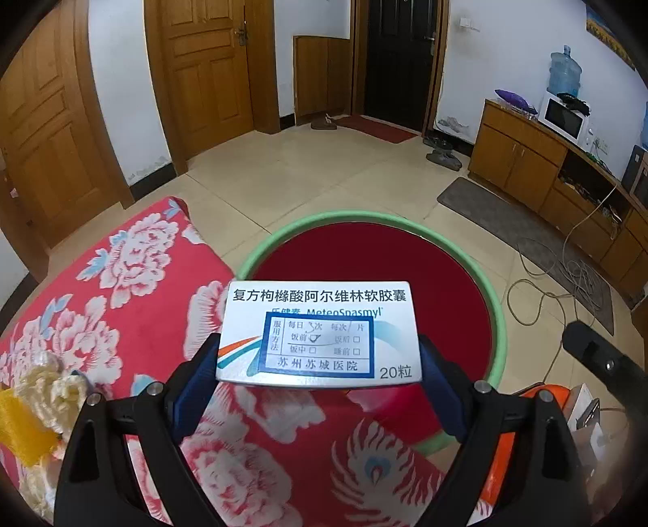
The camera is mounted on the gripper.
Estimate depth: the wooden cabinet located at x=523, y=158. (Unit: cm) From where the picture was taken, the wooden cabinet located at x=523, y=158 is about 102.9 cm away.
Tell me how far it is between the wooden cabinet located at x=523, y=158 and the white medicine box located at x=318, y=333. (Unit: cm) Going straight from the wooden cabinet located at x=523, y=158 to the white medicine box located at x=318, y=333 covers 168.6 cm.
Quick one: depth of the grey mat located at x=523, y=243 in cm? The photo places the grey mat located at x=523, y=243 at a depth of 102.1 cm.
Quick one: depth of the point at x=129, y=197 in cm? Seen from the camera, the point at x=129, y=197 lies at a depth of 124.7 cm.
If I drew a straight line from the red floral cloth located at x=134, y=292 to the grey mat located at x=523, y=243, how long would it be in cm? Between the red floral cloth located at x=134, y=292 and the grey mat located at x=523, y=243, the distance is 153.0 cm.
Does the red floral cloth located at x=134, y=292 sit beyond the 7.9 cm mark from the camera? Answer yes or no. yes
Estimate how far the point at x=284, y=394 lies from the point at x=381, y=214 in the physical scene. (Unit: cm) distance from the point at x=381, y=214 to the point at x=284, y=394 is roughly 20.4 cm
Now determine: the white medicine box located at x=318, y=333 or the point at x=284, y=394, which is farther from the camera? Looking at the white medicine box located at x=318, y=333 and the point at x=284, y=394, the one further back is the point at x=284, y=394.
